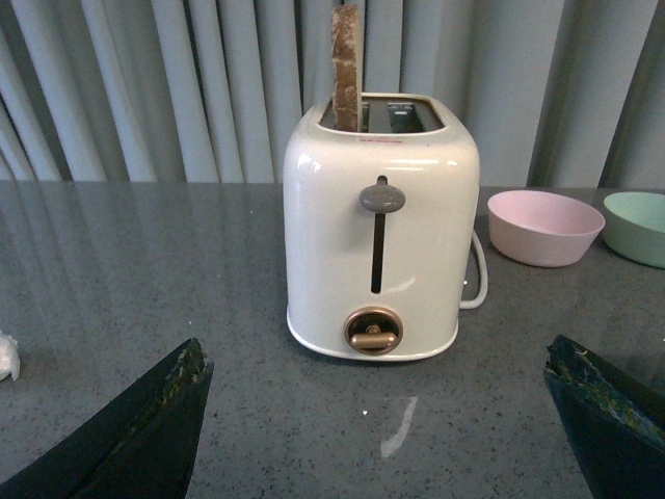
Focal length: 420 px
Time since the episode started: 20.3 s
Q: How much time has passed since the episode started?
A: 20.3 s have passed since the episode started.
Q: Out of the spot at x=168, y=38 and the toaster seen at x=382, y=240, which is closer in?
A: the toaster seen at x=382, y=240
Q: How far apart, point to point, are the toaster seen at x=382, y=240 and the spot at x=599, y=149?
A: ~53.0 centimeters
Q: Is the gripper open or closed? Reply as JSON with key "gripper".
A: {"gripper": "open"}
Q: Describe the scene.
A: A cream toaster with a slice of bread sticking out of the top stands on a dark grey speckled surface. A pink bowl and a green bowl sit to its right, and pale curtain-like folds hang behind. Dark gripper fingers show at the lower left and right.
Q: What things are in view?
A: Toaster, bread slice, pink bowl, green bowl, curtain, gripper fingers
